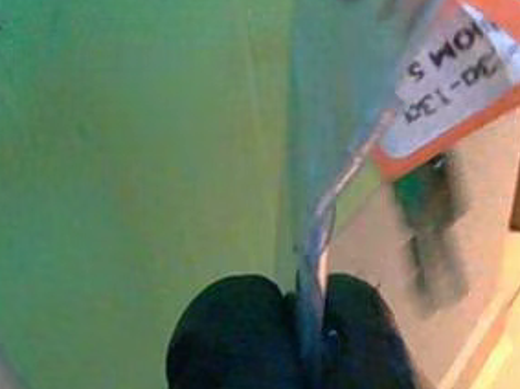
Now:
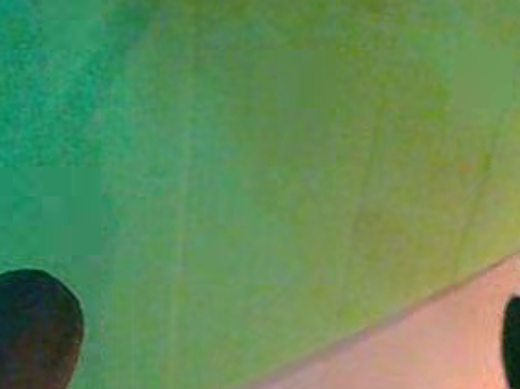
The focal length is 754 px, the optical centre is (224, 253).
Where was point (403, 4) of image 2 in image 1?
out of view
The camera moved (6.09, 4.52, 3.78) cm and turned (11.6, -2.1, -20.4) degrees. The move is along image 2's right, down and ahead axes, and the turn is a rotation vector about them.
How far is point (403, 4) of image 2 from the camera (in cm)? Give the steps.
Same point in image 1: out of view, so can't triangulate
Depth by eye ≈ 36.6 cm
